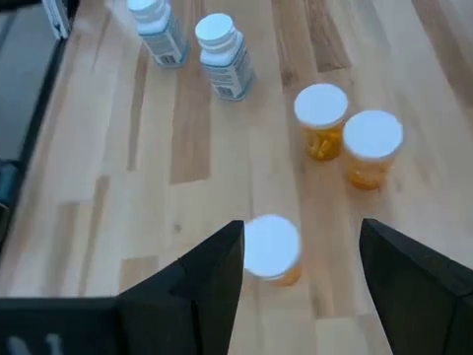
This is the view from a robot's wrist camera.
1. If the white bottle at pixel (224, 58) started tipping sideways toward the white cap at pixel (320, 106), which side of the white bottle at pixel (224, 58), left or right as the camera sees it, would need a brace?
right
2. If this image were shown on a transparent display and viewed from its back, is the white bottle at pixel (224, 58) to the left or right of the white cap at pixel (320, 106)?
right
